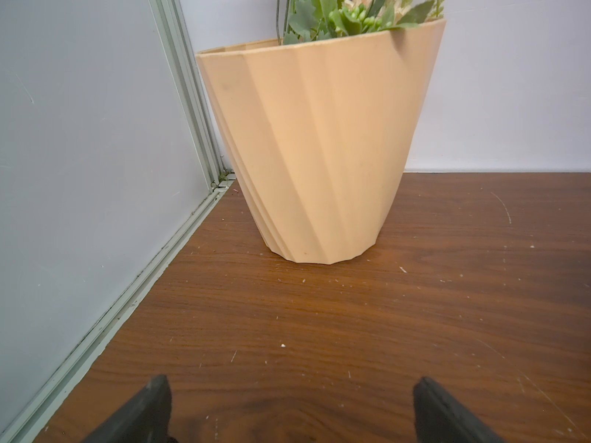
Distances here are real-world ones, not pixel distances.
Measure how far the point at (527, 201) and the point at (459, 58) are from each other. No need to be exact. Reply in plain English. Best guess: 20 cm.
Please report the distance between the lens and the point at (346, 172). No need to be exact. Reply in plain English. It's 19 cm away.
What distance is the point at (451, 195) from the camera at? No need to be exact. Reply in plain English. About 35 cm.
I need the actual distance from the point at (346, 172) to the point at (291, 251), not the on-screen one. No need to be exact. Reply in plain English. 10 cm
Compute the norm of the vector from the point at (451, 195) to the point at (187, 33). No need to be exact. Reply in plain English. About 46 cm.
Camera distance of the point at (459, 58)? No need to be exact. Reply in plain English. Maybe 36 cm.
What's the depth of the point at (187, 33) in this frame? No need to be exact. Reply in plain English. Depth: 41 cm.
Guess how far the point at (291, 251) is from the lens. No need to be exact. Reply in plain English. It's about 26 cm away.
